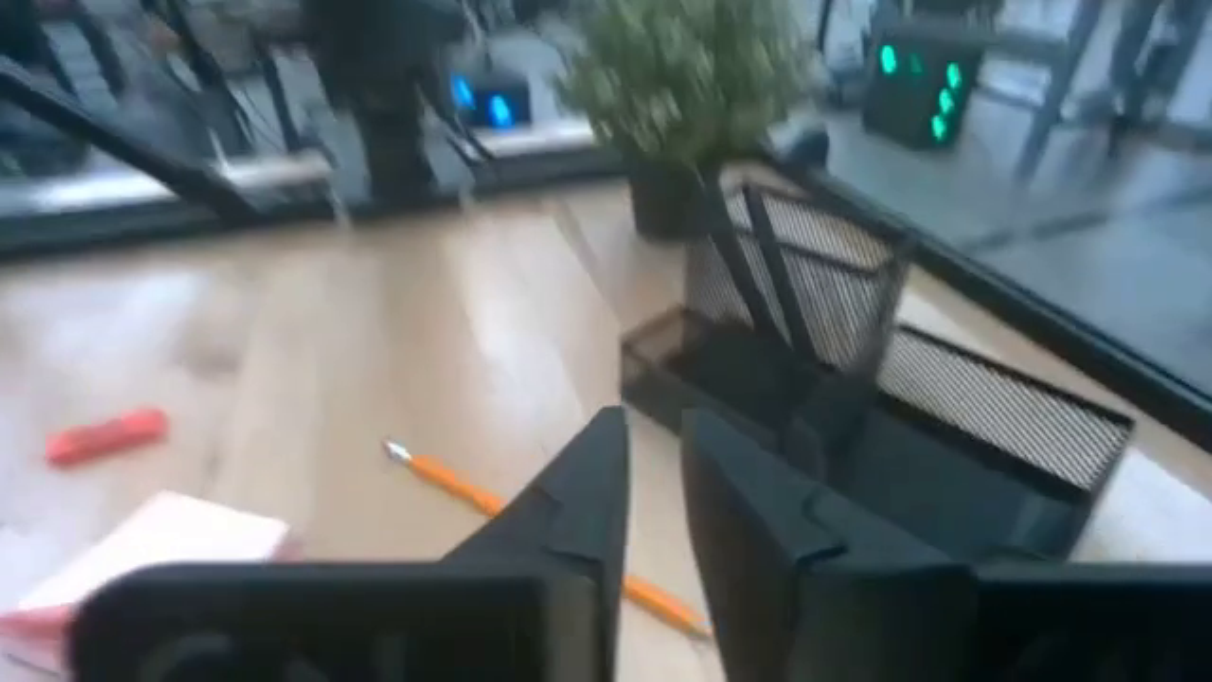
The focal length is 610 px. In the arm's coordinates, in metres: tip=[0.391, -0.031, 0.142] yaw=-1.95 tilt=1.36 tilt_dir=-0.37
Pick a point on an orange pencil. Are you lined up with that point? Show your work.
Orange pencil: at (650, 597)
Spot straight below the gripper: below the image
Error right in the image ~ 0.002 m
Error up in the image ~ 0.070 m
Image right, in the arm's axes = (cos(yaw), sin(yaw)) = (cos(-1.95), sin(-1.95)) = (-0.370, -0.929)
Image up, in the arm's axes = (-sin(yaw), cos(yaw)) = (0.929, -0.370)
Move = error right * image right + error up * image up = 0.002 * (-0.370, -0.929) + 0.070 * (0.929, -0.370) = (0.064, -0.028) m
Target = tip + move = (0.391, -0.031) + (0.064, -0.028) = (0.455, -0.059) m
Length of the move = sqrt(0.064**2 + (-0.028)**2) = 0.070 m
Lined up (within 0.02 m)? 0.070 >= 0.02, so no
